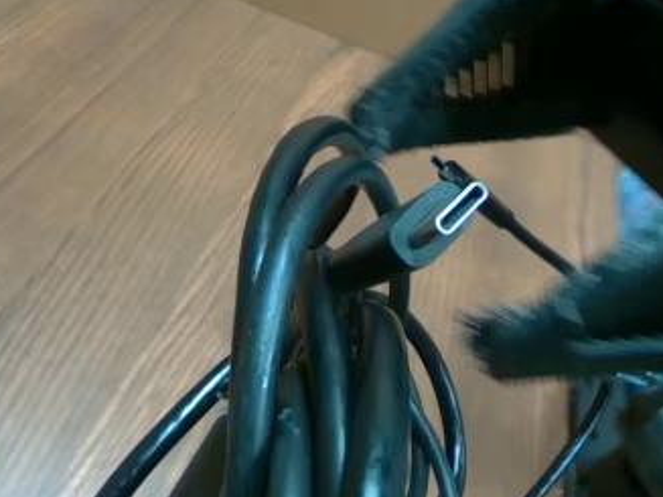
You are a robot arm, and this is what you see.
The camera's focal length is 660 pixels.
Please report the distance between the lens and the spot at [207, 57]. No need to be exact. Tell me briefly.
834 mm.
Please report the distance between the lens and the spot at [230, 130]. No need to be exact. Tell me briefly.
753 mm.
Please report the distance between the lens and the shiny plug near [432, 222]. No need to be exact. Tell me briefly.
112 mm.
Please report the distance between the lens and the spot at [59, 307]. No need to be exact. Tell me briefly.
547 mm.
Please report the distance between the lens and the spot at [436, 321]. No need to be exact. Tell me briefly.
654 mm.
